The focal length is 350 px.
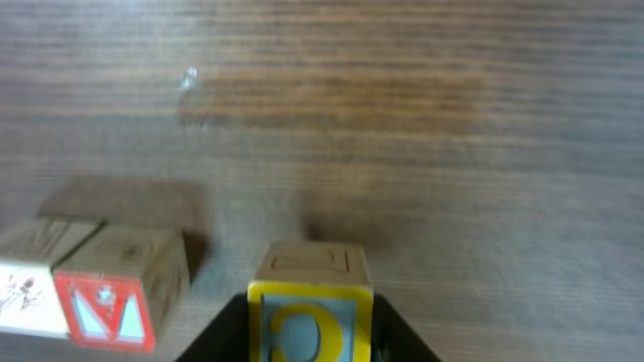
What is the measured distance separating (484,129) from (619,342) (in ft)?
0.349

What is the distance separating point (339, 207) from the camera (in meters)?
0.121

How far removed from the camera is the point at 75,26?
0.102m

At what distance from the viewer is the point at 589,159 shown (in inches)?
4.33

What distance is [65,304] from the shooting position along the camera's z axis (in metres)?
0.108

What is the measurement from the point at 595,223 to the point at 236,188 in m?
0.121

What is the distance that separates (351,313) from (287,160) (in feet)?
0.175

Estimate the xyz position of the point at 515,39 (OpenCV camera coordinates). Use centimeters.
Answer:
(5.3, -3.9, 9.7)

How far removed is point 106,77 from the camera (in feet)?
0.353

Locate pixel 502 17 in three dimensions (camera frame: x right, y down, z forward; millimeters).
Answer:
(48, -44, 96)

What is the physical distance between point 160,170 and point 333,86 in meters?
0.066

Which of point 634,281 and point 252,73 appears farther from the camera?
point 634,281

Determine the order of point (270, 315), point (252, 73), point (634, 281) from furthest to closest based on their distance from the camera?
point (634, 281)
point (252, 73)
point (270, 315)

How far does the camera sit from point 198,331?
15.0 cm

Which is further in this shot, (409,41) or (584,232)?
(584,232)

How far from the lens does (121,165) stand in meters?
0.120

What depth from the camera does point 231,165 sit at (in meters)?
0.117

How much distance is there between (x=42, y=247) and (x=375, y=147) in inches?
4.48

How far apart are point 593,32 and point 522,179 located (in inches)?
1.74

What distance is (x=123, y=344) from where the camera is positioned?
0.114 m

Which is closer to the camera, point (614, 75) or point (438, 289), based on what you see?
point (614, 75)

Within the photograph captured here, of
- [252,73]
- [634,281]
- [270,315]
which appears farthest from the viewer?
[634,281]

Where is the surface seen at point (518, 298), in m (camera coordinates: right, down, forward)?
(0.073, 0.044, 0.133)
